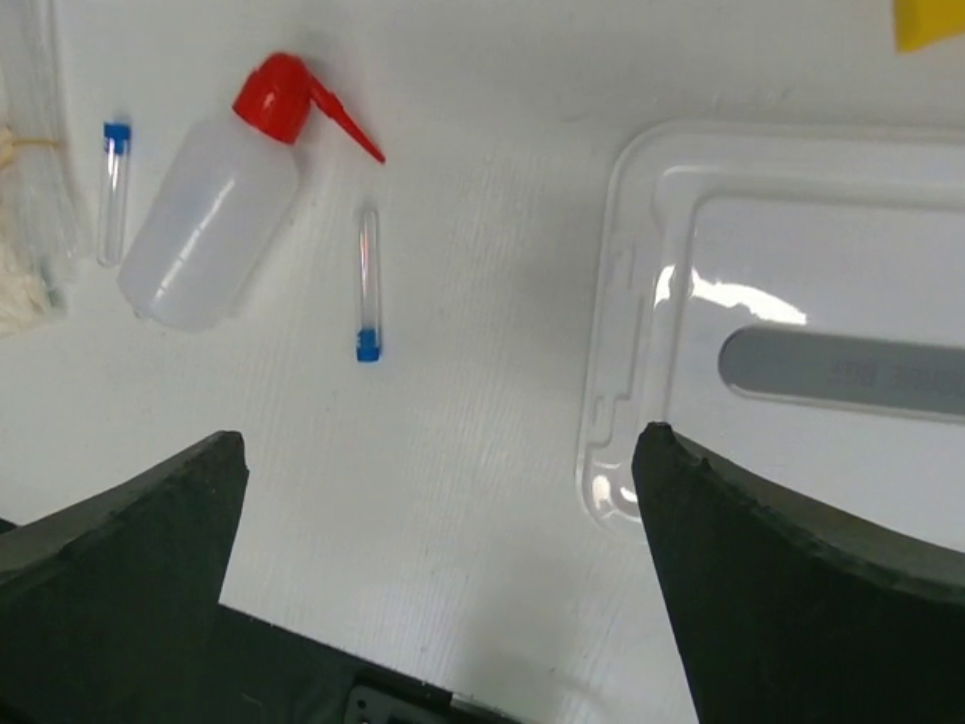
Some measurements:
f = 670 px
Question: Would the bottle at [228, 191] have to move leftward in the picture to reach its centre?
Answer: no

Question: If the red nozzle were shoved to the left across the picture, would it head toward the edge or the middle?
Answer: the edge

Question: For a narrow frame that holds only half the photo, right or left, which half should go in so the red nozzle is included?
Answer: left

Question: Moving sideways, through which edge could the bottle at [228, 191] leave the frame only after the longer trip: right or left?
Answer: right

